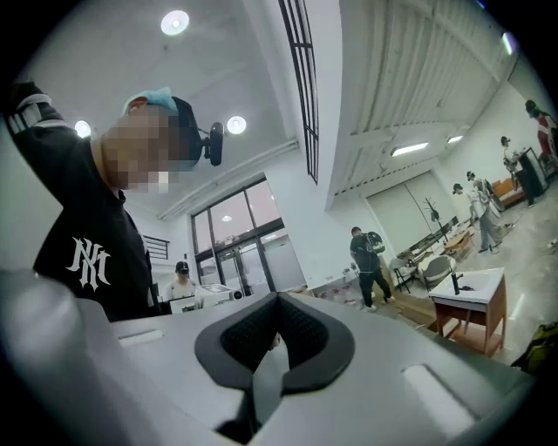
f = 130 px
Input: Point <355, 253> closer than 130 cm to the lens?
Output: no
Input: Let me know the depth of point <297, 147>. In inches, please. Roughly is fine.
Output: Its depth is about 161 in.
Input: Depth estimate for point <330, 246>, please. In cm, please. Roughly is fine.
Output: Close to 321 cm.
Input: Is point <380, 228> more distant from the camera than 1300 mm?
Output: yes
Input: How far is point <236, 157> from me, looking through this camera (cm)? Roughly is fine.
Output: It's roughly 410 cm from the lens.
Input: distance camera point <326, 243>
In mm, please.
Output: Depth: 3255 mm.
